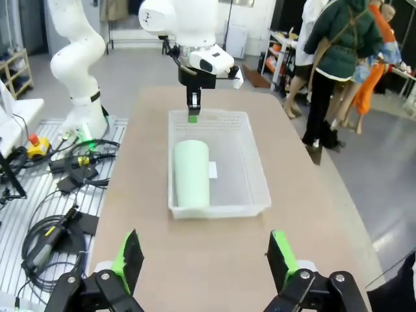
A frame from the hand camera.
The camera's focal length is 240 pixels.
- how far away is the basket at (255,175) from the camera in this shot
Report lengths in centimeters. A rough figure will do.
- 56 cm
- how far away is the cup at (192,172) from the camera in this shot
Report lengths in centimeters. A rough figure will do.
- 49 cm
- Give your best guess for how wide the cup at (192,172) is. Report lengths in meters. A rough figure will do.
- 0.07 m
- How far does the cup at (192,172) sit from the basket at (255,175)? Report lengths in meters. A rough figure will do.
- 0.16 m
